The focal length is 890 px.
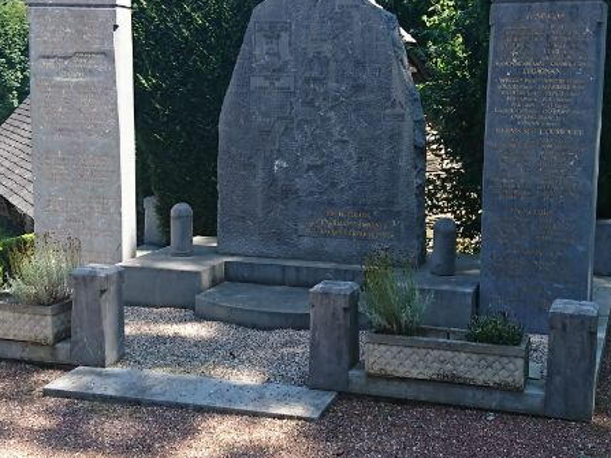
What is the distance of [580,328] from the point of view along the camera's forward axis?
274 inches

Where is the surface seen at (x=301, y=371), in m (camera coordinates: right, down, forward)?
(-0.04, 1.35, 8.45)

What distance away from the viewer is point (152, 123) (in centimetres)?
1521

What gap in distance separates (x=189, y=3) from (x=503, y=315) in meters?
9.65

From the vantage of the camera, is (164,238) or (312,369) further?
(164,238)

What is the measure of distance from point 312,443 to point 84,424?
1893mm

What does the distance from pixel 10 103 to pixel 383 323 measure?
51.8m

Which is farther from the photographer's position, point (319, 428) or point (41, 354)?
point (41, 354)

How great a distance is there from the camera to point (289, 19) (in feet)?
36.5

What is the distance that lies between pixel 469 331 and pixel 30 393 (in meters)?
3.91

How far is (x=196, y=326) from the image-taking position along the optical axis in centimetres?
1012

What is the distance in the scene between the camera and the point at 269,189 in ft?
37.5

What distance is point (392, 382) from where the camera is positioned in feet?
24.6

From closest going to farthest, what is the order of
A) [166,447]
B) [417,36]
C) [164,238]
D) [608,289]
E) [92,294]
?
1. [166,447]
2. [92,294]
3. [608,289]
4. [164,238]
5. [417,36]

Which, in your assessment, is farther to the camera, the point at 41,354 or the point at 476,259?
the point at 476,259

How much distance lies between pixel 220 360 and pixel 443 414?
8.42ft

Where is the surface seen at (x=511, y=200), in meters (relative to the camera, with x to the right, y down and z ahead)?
(2.17, -0.30, 9.25)

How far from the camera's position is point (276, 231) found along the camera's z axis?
11.5 m

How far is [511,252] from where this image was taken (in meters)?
9.41

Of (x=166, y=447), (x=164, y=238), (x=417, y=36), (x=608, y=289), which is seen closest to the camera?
(x=166, y=447)

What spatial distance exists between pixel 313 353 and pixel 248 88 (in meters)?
4.73

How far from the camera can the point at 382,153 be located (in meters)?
10.8

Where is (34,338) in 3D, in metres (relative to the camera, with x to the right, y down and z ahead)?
(-2.59, 1.05, 8.61)
